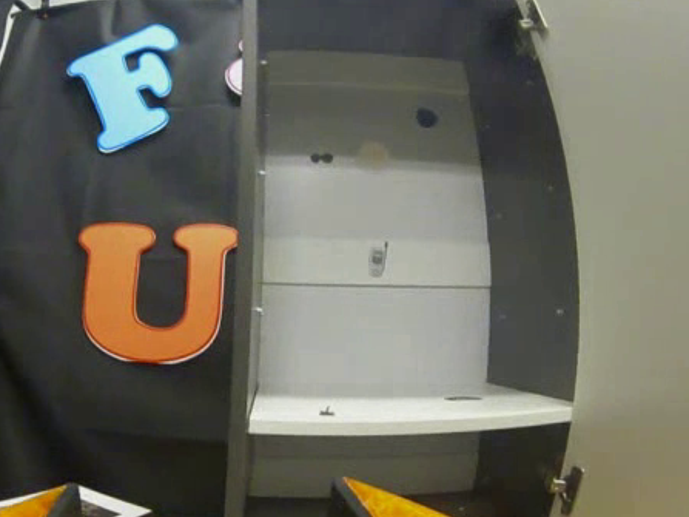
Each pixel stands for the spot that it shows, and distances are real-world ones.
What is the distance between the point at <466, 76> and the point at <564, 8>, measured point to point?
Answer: Best guess: 31 cm.
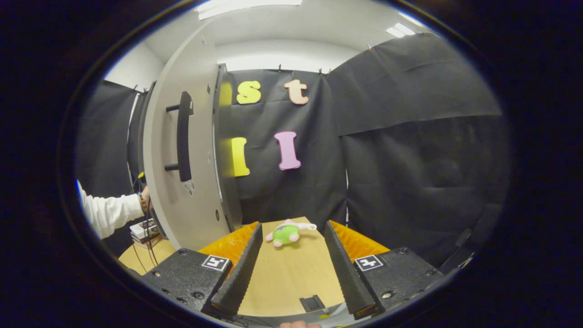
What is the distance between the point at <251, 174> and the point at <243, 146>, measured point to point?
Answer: Best guess: 20 cm.
